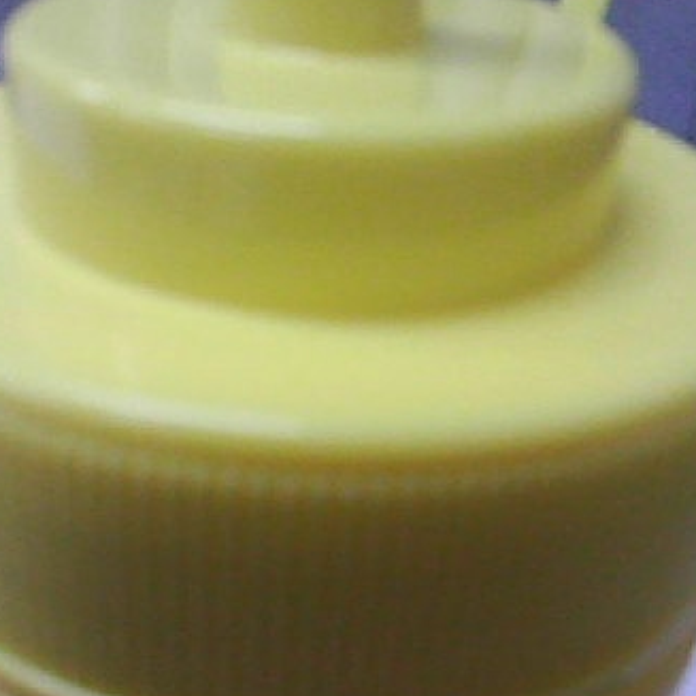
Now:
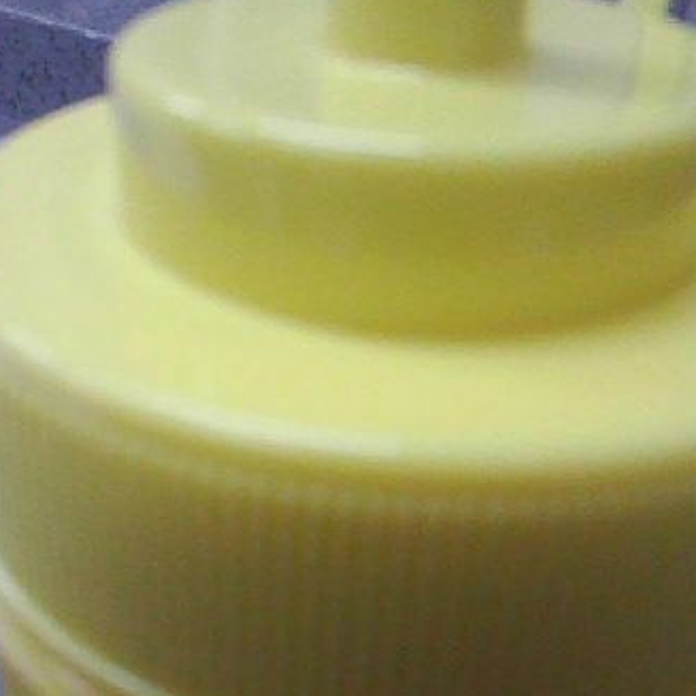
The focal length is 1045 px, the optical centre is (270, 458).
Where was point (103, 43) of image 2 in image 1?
out of view
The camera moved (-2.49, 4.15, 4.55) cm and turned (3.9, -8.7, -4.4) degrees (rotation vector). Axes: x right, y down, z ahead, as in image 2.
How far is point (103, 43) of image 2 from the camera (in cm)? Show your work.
Same point in image 1: out of view, so can't triangulate
Depth by eye ≈ 36.3 cm
